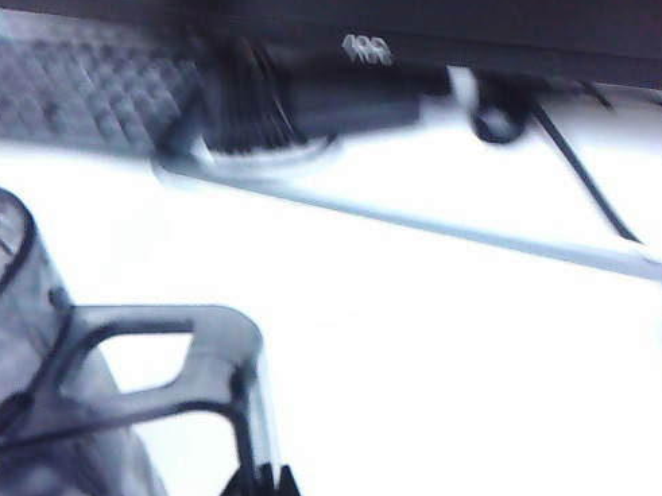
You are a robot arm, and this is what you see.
Prompt: does point 554,395 exceed 0.2 m in distance from the camera
Return a boolean.
Response: true

Prompt: 0.2 m: is point 650,372 farther than that from the camera? Return a boolean.
Response: true

Prompt: what depth is point 295,0 at
Roughly is fine.
Response: approximately 0.32 m

Prompt: What distance is point 569,421 from the camera at? Roughly is fine.
Response: approximately 0.28 m

Prompt: In terms of depth, which comes first from the camera: point 468,440 or point 235,107?
Response: point 468,440

